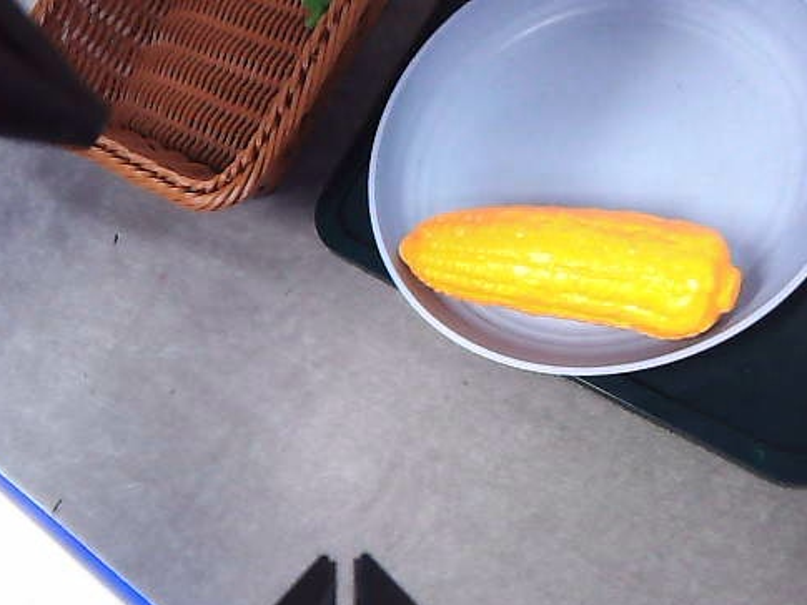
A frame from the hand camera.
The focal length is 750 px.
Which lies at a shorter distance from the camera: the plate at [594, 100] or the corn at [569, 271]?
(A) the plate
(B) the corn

B

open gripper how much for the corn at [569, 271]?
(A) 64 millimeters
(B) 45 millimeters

B

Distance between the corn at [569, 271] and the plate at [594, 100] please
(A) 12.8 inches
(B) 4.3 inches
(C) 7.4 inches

B

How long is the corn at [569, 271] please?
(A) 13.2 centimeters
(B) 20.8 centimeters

A

